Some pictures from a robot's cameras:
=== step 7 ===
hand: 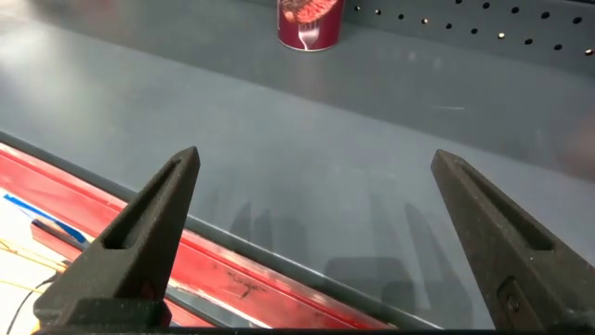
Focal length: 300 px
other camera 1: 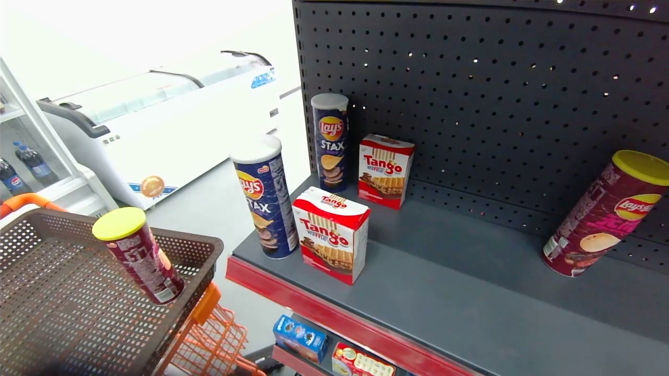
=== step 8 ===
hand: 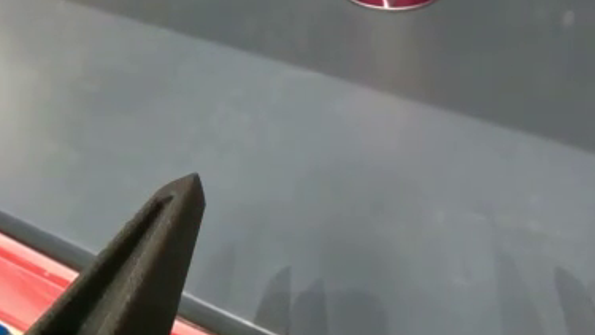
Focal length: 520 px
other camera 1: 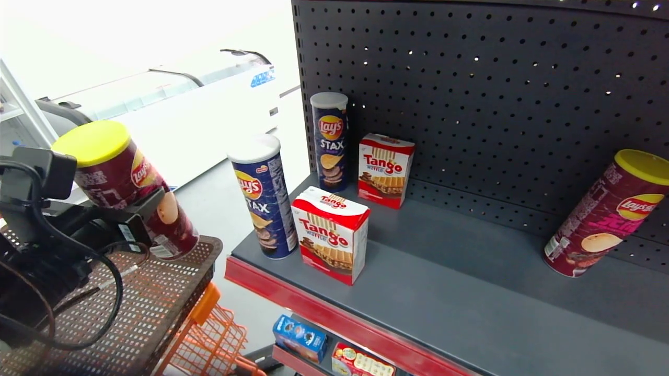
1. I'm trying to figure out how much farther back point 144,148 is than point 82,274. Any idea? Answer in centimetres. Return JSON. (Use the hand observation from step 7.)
{"answer_cm": 14.3}
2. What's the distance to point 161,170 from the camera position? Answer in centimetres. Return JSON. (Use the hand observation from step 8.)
{"answer_cm": 21.9}
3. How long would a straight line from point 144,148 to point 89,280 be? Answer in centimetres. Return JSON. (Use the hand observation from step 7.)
{"answer_cm": 16.1}
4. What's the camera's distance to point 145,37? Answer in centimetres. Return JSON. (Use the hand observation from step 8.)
{"answer_cm": 29.7}
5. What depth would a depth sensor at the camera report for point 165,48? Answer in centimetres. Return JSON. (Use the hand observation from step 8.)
{"answer_cm": 28.8}
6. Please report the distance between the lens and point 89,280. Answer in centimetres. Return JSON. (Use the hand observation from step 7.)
{"answer_cm": 6.6}
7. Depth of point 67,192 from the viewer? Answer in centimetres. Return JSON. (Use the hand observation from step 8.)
{"answer_cm": 21.3}
